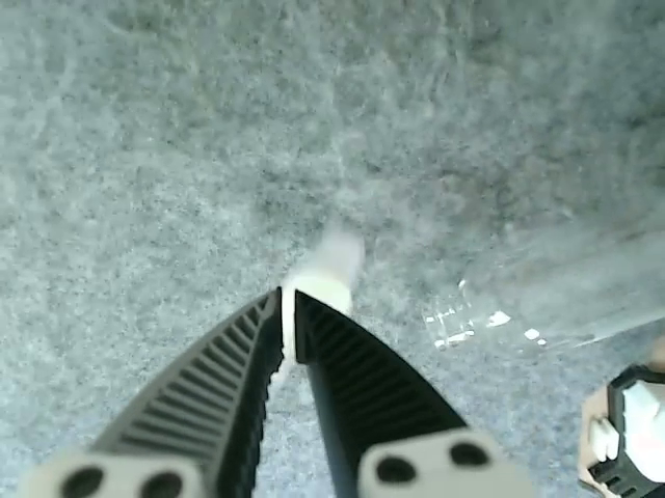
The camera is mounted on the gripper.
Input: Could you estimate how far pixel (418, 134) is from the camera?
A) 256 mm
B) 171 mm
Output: B) 171 mm
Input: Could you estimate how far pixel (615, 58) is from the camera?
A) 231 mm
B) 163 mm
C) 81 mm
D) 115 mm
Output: B) 163 mm
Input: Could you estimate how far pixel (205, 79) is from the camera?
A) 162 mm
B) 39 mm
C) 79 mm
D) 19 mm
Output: A) 162 mm
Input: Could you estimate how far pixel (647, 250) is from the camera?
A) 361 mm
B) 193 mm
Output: B) 193 mm
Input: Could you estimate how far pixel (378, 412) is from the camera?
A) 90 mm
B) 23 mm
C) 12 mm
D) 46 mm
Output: A) 90 mm
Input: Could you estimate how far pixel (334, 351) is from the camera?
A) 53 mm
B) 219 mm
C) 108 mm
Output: C) 108 mm
